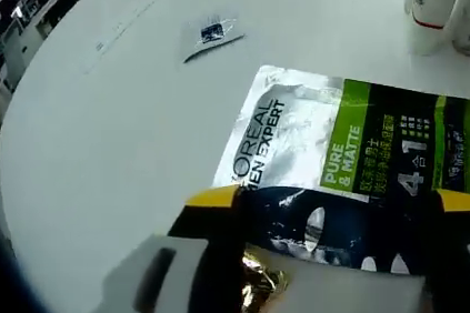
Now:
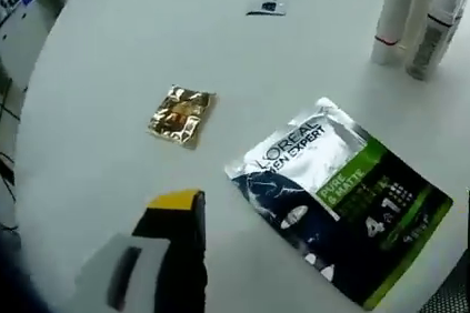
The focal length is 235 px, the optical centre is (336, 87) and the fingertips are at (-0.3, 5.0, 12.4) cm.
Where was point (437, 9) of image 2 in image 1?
out of view
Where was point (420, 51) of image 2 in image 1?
out of view
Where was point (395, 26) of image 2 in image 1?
[446, 0]
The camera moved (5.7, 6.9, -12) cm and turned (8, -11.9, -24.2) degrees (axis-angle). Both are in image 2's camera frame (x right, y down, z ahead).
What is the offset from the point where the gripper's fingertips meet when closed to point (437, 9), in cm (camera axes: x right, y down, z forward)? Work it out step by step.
In image 1: out of view, so can't triangulate
Depth by eye ≈ 21.5 cm
Right of the camera ≈ 10.3 cm
Down from the camera ≈ -8.0 cm
Offset = (right, down, depth) − fingertips = (10.3, -8.0, 21.5) − (-0.3, 5.0, 12.4) = (10.6, -13.0, 9.1) cm
Between the fingers? no
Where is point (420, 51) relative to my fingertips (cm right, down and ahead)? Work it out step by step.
In image 1: out of view, so can't triangulate
Depth by eye ≈ 25.3 cm
Right of the camera ≈ 9.5 cm
Down from the camera ≈ -4.1 cm
Offset = (right, down, depth) − fingertips = (9.5, -4.1, 25.3) − (-0.3, 5.0, 12.4) = (9.8, -9.1, 12.9) cm
Between the fingers? no
